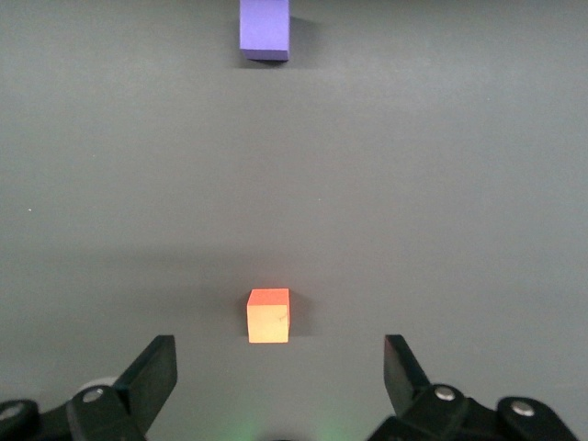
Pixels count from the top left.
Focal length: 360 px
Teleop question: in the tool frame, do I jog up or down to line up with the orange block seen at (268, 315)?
Down.
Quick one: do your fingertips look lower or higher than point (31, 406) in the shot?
Higher.
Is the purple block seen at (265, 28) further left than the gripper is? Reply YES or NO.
YES.
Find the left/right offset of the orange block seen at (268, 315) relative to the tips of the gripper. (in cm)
Left: 2.7 cm.
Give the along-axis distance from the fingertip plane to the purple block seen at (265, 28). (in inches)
Roughly 12.5 in.
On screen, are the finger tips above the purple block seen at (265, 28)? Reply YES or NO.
NO.
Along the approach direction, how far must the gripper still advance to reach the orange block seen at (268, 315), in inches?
Roughly 14.0 in.
